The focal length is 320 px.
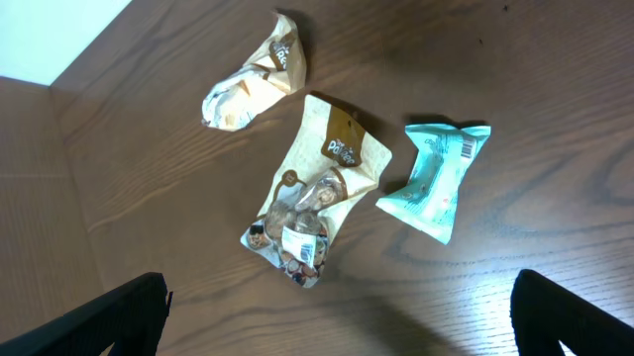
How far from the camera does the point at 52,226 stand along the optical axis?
0.613 meters

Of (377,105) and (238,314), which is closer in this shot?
(377,105)

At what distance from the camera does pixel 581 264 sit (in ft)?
1.012

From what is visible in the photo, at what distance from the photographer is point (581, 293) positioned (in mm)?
310

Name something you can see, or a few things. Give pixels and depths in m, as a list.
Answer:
- teal packet [435,178]: 0.319 m
- crumpled packet [252,80]: 0.411 m
- tan pouch [317,198]: 0.391 m

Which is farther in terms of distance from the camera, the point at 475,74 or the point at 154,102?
the point at 154,102

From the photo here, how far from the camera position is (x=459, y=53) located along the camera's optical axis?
1.148ft

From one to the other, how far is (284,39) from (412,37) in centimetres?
15.5

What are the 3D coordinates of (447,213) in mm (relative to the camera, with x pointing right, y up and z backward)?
(133, -36, -333)

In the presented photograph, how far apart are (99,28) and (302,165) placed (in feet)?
1.696

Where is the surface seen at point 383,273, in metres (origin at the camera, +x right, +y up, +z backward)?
(0.079, -0.116, -0.392)

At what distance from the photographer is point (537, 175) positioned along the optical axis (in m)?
0.322

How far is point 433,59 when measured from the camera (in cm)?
36.2

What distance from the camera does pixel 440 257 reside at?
364mm

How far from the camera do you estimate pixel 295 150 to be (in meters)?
0.436

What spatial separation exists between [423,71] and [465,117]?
2.76 inches

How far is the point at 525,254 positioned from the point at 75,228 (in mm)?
772

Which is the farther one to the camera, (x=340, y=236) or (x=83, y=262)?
(x=83, y=262)
